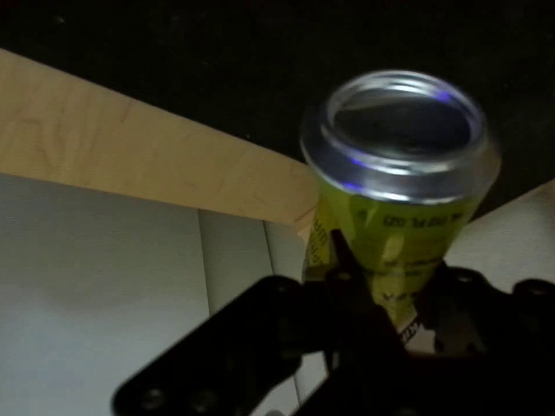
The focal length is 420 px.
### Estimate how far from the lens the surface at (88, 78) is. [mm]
about 276 mm

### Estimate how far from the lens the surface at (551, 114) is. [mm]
about 407 mm

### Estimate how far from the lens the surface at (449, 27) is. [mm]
about 294 mm

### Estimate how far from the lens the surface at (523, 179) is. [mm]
about 519 mm

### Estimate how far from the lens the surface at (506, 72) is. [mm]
about 343 mm

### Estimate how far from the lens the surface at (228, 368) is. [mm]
about 91 mm

